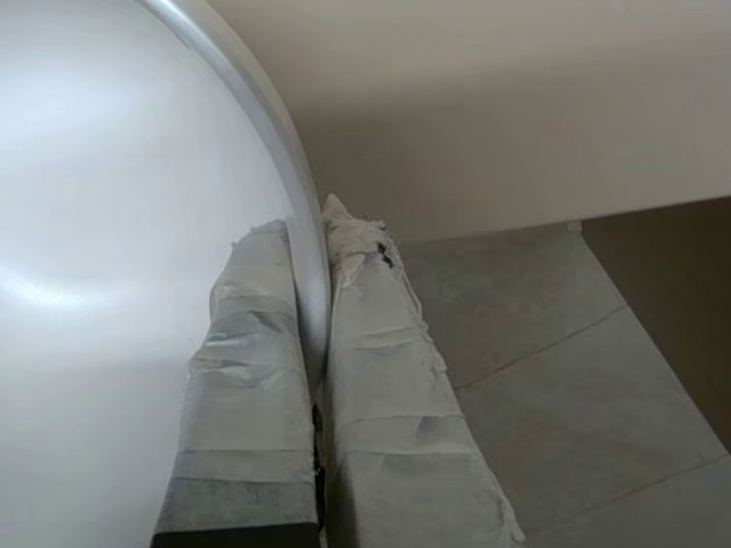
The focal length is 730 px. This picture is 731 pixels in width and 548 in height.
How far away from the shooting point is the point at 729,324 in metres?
0.577

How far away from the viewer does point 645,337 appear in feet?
4.106

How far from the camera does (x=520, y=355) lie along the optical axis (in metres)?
1.261

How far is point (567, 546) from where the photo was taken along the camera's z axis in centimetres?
143.7

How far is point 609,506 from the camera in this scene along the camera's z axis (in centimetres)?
139.6

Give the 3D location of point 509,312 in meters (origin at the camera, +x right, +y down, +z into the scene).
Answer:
(0.225, 0.062, 1.228)

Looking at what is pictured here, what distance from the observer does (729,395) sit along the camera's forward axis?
630mm

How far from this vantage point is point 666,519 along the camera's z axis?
140.7cm

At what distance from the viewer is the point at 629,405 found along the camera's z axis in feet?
4.285

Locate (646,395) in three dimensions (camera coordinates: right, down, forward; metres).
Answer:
(0.458, 0.203, 1.298)

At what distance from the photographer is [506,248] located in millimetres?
1181

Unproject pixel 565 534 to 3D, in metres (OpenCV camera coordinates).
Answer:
(0.364, 0.486, 1.425)
